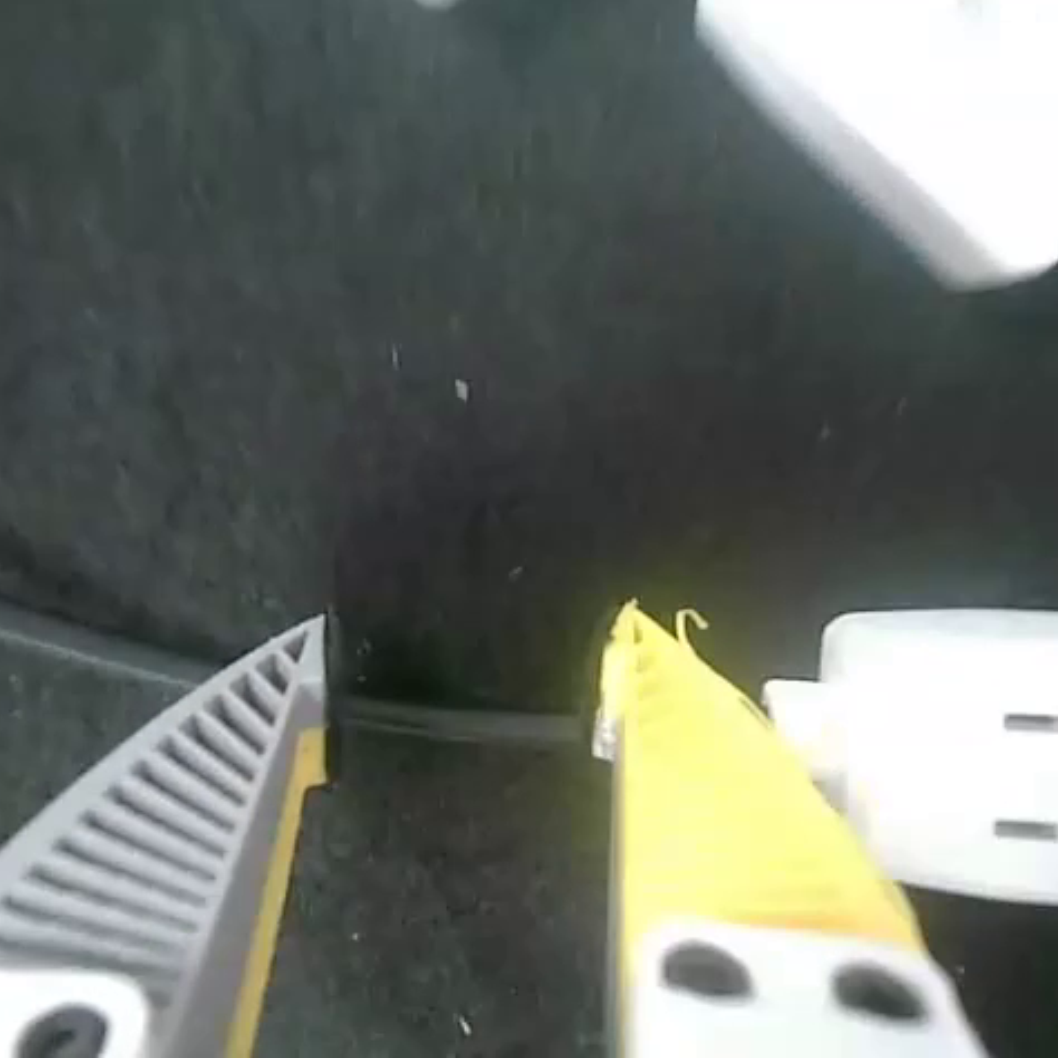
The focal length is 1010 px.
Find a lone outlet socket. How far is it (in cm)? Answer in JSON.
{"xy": [1001, 757], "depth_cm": 10.9}
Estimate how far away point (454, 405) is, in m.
0.124
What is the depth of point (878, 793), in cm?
11.1
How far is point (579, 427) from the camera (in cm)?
12.4
